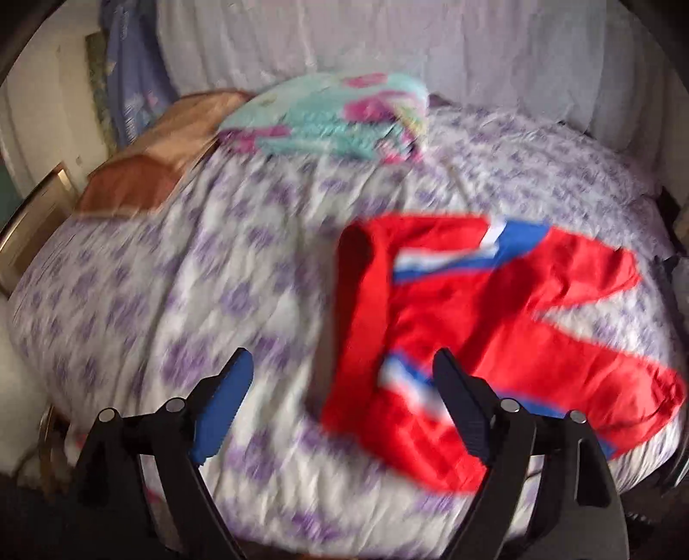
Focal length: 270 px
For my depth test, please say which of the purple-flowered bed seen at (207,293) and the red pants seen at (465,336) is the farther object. The purple-flowered bed is further away.
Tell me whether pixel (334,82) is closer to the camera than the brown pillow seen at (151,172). Nope
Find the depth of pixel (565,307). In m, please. Pixel (565,307) sits about 0.271 m away.
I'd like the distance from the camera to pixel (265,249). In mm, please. About 328 mm.
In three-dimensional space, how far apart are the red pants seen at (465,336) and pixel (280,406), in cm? roughly 18.7 cm
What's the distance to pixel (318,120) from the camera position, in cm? I'd say 44.1 cm.
